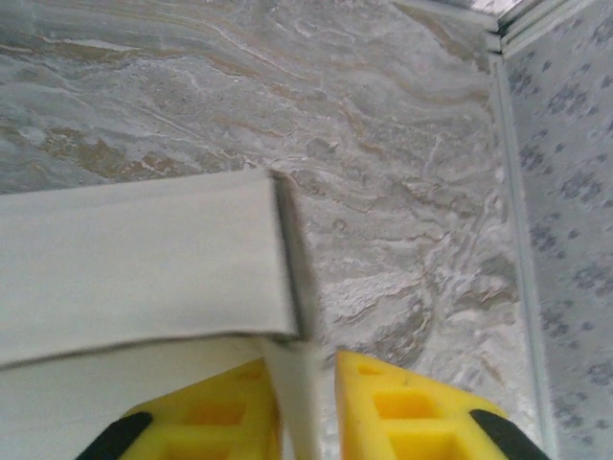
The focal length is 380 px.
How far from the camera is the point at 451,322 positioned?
0.41 m

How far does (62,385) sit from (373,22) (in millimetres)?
452

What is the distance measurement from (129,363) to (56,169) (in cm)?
16.2

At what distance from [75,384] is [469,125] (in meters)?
0.47

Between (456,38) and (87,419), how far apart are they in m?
0.55

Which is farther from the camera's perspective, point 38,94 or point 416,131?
point 416,131

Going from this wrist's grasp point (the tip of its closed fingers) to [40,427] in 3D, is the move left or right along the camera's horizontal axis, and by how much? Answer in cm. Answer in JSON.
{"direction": "left", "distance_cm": 17.7}

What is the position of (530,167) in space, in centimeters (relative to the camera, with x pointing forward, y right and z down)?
(53.0, 31.8, -9.0)

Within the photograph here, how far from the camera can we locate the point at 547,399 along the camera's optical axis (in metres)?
0.46

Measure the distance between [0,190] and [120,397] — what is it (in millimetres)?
177

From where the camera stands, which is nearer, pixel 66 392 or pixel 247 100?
pixel 66 392

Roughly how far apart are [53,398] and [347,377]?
25.7cm

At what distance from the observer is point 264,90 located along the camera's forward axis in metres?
0.36

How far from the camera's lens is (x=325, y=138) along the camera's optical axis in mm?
380

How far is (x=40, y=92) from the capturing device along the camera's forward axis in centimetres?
29.3

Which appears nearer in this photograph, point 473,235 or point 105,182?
point 105,182

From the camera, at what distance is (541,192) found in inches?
20.31

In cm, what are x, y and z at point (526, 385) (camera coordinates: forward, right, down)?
(43.0, 25.4, 18.0)

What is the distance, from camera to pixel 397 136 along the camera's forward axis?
414 mm

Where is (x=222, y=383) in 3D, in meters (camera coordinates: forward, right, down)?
(0.075, -0.017, 0.031)

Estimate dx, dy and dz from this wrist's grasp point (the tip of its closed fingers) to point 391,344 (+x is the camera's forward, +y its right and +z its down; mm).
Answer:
(282, 83, 79)

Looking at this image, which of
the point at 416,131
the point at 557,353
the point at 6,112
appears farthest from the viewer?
the point at 557,353

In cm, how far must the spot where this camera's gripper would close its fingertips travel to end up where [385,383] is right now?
2.5

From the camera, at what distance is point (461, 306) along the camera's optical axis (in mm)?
413

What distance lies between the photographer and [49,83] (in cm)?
29.6

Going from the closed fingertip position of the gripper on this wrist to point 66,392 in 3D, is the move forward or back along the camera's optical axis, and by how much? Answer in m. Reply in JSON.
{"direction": "forward", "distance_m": 0.153}

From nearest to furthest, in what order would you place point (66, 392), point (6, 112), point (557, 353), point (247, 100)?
1. point (66, 392)
2. point (6, 112)
3. point (247, 100)
4. point (557, 353)
